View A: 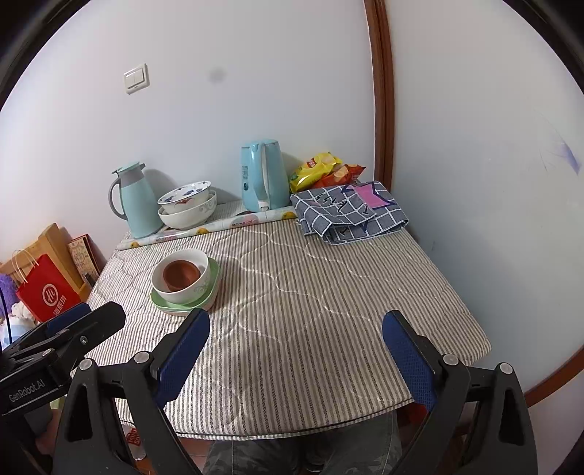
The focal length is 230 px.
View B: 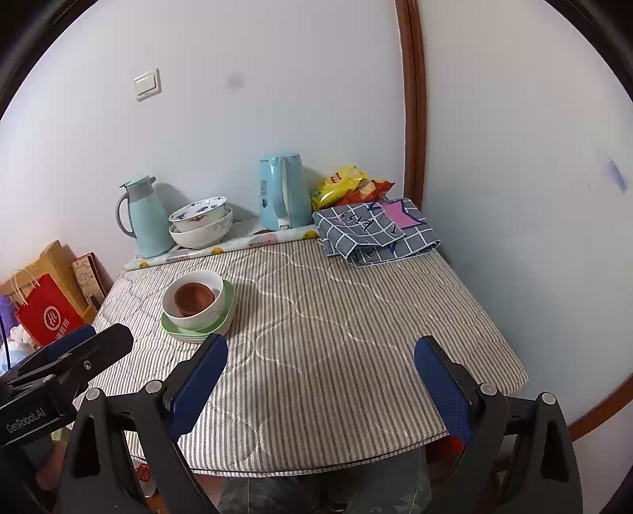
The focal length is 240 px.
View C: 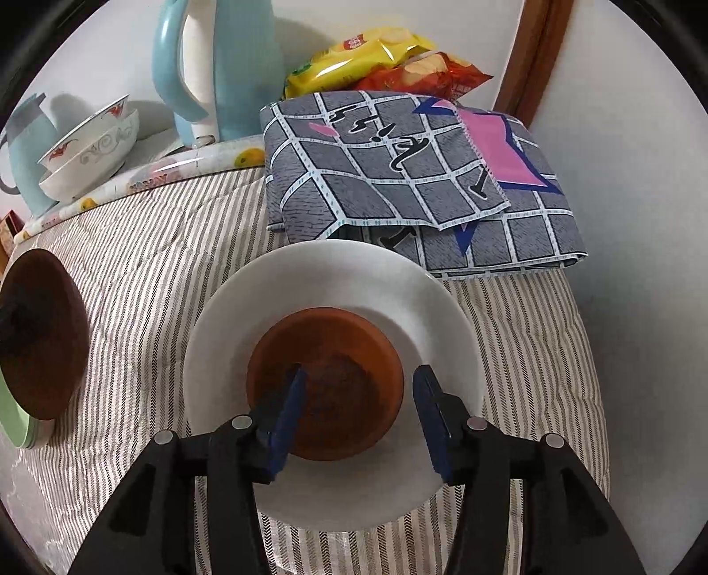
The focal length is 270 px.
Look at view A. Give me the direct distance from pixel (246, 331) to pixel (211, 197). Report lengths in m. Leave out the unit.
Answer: 0.458
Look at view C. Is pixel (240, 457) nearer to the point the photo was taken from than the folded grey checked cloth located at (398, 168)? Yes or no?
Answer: yes
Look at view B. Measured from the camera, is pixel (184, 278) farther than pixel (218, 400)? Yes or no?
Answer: yes
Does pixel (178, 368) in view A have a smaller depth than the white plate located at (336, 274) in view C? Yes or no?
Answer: yes
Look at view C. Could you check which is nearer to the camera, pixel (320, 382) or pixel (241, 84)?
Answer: pixel (320, 382)
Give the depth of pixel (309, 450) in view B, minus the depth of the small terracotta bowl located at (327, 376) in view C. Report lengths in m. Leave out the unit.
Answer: 0.117
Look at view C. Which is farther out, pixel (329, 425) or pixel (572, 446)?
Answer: pixel (572, 446)
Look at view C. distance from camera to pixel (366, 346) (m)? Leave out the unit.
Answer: 0.125
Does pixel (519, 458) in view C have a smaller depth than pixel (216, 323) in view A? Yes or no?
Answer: yes
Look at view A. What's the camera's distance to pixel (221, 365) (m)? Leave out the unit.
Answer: 0.302
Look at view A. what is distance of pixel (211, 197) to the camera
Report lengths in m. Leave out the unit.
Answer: 0.649
